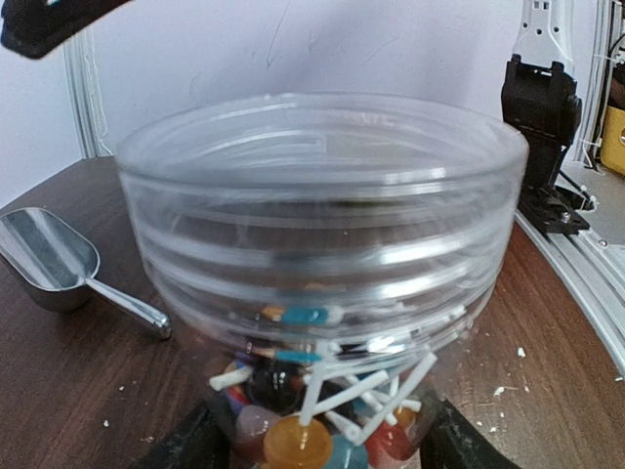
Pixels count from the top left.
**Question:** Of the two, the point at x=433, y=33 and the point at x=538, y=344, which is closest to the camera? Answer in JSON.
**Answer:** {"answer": "point at x=538, y=344"}

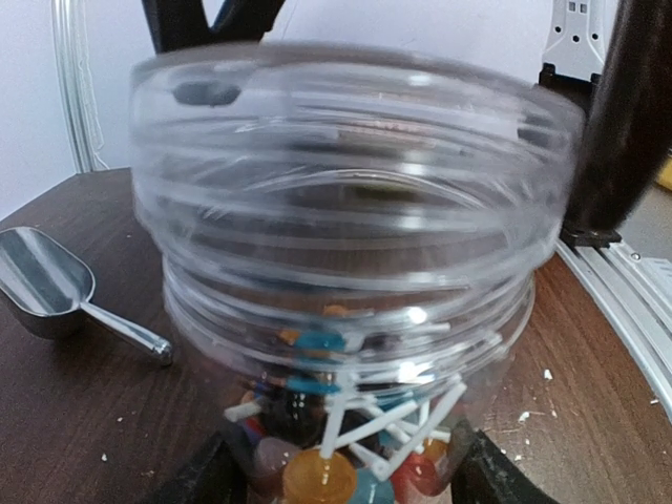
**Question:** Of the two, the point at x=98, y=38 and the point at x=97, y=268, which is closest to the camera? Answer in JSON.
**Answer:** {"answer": "point at x=97, y=268"}

